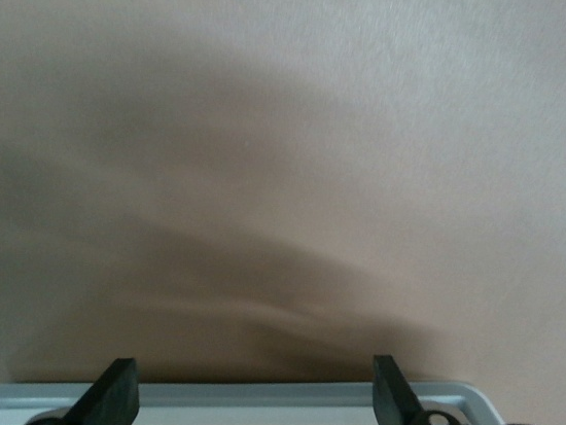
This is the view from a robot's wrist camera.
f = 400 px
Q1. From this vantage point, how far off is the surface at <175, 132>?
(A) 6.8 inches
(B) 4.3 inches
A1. A

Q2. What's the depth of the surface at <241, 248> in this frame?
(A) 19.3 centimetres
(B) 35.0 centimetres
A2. A

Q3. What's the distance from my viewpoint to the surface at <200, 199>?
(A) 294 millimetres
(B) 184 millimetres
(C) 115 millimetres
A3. B

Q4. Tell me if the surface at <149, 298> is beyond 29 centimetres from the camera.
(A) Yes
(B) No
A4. B

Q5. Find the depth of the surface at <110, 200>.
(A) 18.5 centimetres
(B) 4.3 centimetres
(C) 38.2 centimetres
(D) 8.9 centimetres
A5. A

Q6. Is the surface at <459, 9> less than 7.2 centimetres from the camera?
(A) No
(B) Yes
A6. A

